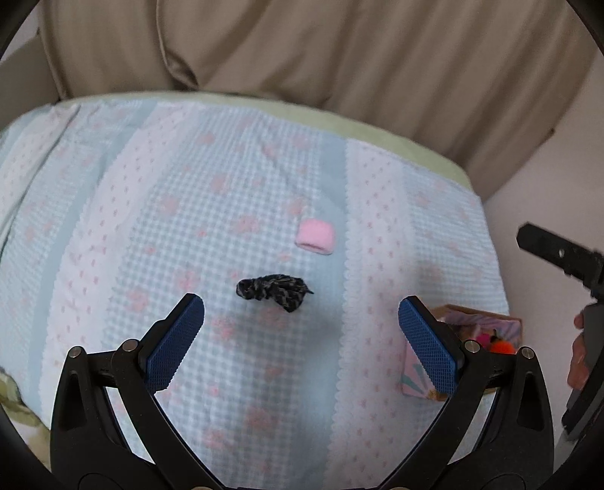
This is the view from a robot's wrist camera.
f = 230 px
How far is the spot at (434,223) from where the picture was taken? Answer in a sentence.
Answer:
Relative to the camera, the spot at (434,223) sits at a depth of 54.3 centimeters.
Work out whether the spot at (447,71) or the spot at (113,249) is the more distant one. Answer in a sentence.
Answer:
Out of the spot at (447,71) and the spot at (113,249), the one further from the camera is the spot at (447,71).
In the actual world, the spot at (415,54) is how far from the spot at (113,249)? Answer in a sentence.
Answer:
The 3D distance between the spot at (415,54) and the spot at (113,249) comes to 91.5 centimeters.
